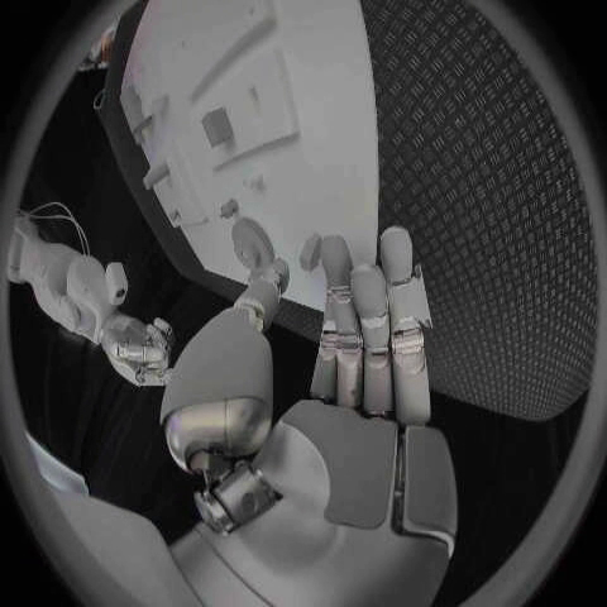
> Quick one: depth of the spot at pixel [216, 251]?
~28.7 cm
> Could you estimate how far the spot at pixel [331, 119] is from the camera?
~8.6 cm
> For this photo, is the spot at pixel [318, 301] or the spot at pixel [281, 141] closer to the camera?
The spot at pixel [281, 141]
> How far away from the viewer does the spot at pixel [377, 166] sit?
~9.4 cm
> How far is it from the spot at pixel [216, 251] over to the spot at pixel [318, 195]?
~23.3 cm
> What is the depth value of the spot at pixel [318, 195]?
~13.2 cm
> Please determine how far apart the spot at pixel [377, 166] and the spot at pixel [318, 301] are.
~16.1 cm
